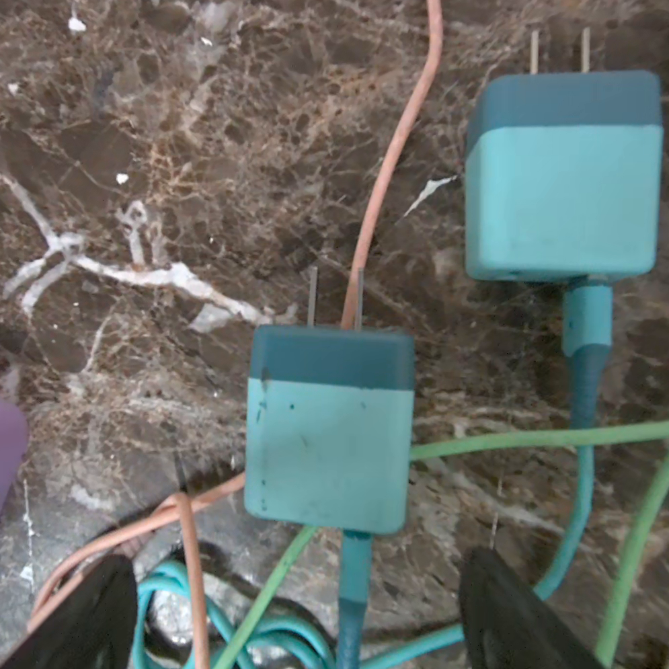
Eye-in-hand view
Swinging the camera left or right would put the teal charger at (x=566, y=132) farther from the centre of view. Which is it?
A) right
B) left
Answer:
B
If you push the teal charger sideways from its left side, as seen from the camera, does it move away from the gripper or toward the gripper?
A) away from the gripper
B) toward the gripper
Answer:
A
